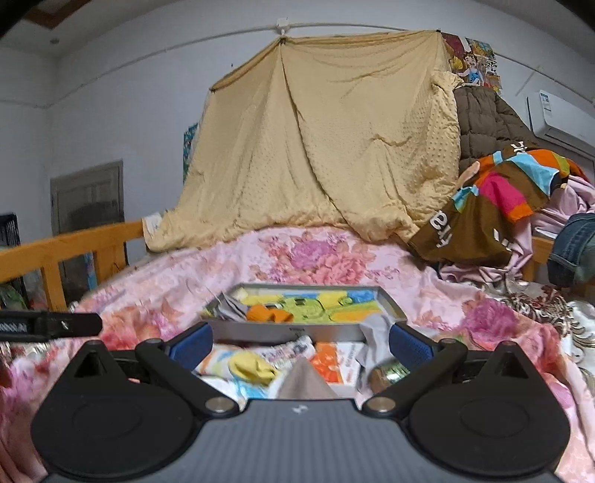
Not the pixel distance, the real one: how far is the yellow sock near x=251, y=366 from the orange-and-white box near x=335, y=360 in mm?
136
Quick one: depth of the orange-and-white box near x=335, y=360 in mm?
373
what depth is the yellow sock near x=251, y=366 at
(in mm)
289
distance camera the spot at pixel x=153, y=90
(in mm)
1288
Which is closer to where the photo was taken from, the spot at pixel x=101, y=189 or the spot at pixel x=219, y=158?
spot at pixel x=219, y=158
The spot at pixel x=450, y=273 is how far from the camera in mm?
638
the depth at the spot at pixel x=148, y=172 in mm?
1400
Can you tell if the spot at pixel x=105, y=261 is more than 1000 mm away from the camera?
nope
